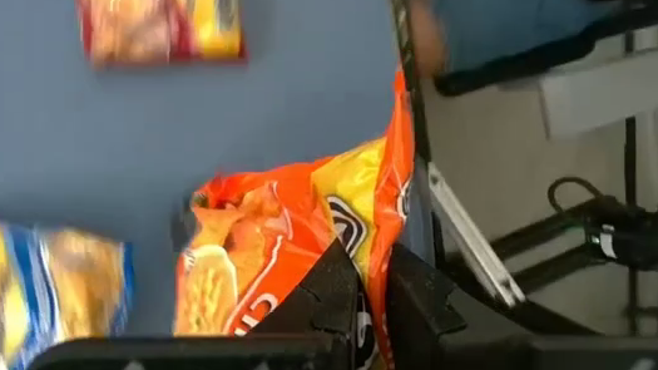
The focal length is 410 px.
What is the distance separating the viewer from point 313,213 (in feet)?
0.36

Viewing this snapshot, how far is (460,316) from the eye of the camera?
2.50 inches

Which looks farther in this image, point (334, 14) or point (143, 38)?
point (334, 14)

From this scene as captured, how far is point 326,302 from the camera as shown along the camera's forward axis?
68 millimetres

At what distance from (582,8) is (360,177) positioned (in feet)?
2.45

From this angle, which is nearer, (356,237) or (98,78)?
(356,237)

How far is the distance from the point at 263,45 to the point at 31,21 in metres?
0.16

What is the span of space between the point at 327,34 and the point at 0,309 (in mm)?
313

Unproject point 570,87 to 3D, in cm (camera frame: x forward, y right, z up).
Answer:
(59.2, 35.6, 14.4)

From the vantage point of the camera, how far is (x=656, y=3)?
2.154ft

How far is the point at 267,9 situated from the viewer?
330 millimetres

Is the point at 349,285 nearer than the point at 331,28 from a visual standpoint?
Yes

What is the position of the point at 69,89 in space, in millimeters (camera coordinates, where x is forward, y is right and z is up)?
(284, -184, 68)

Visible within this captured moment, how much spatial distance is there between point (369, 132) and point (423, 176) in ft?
0.24

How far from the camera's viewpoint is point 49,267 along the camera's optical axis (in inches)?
10.59

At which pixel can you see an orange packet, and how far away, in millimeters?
[275,252], 114 millimeters

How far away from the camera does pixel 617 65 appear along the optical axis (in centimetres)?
61.2

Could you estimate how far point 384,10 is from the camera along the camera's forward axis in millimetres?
371
